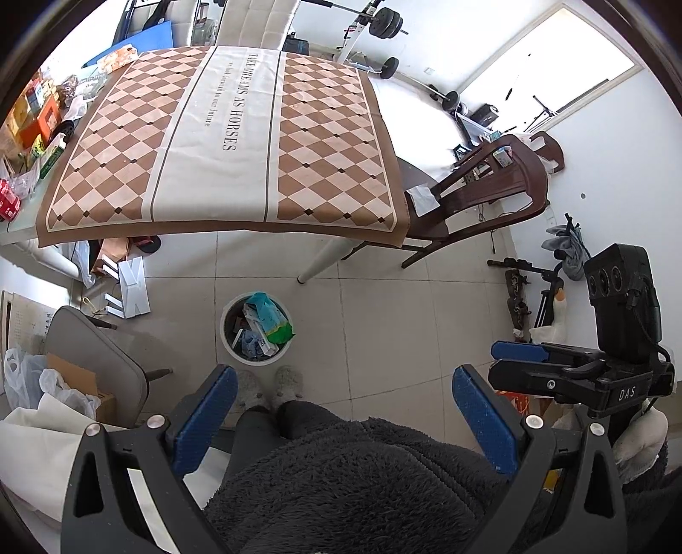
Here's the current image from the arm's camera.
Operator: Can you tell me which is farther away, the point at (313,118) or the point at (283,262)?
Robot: point at (283,262)
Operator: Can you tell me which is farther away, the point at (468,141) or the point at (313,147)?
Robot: point at (468,141)
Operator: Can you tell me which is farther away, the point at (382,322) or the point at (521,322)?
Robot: point at (521,322)
